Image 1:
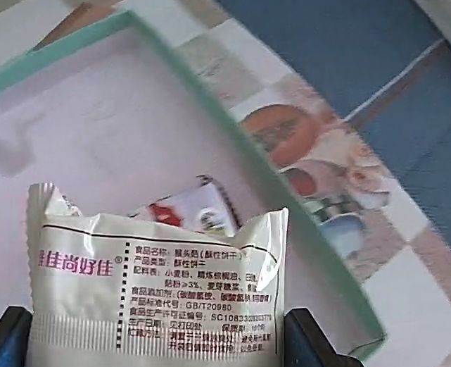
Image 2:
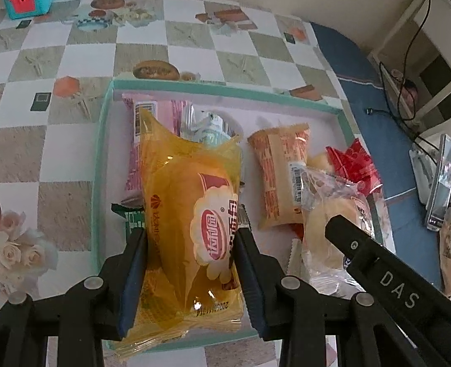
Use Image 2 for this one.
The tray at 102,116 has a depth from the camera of 200 millimetres.
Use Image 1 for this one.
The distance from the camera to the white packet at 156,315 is 99 millimetres.
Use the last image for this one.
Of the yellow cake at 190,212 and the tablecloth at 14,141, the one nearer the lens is the yellow cake.
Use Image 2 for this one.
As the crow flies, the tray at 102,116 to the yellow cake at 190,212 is 156 millimetres.
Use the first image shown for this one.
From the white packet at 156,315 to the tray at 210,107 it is 147 millimetres.
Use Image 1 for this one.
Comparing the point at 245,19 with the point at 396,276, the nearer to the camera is the point at 396,276.
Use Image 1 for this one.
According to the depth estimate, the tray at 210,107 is 228 millimetres from the camera.
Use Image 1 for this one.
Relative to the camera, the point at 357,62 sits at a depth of 277 millimetres.
